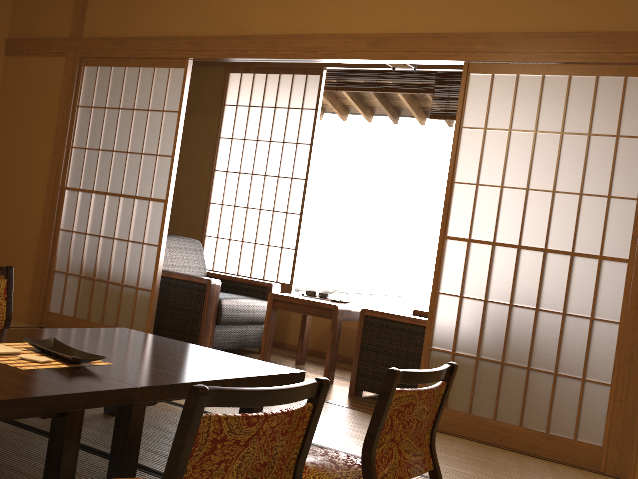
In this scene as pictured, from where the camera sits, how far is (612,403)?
4242 millimetres

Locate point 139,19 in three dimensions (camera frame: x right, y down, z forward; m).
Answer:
(-1.22, -1.49, 5.94)

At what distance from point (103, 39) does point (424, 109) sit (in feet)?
11.3

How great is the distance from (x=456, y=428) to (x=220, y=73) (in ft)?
13.8

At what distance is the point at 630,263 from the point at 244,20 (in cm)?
272

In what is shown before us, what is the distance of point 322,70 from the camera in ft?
23.5

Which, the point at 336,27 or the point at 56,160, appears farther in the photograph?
the point at 56,160

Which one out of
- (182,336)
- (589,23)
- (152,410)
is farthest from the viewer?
(182,336)

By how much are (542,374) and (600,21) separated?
3.33 meters

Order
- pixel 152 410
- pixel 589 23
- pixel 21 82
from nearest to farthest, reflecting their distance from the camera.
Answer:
pixel 152 410
pixel 589 23
pixel 21 82

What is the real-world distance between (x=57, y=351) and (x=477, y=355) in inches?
90.7

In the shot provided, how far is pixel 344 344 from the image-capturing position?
22.5ft

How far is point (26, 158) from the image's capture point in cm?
640

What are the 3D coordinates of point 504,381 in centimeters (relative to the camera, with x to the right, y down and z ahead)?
(145, 111, 707)

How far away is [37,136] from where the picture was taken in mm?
6362

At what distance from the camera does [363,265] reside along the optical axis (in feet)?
44.9

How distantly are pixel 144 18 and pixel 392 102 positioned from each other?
321cm

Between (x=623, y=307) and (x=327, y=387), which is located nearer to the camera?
(x=327, y=387)

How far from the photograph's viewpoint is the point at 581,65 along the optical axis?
444cm

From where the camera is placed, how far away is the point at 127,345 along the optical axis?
11.6 ft

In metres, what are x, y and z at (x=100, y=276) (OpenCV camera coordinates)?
(-2.23, 0.38, 8.95)

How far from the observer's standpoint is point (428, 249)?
43.2ft

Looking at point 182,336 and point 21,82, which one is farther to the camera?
point 21,82
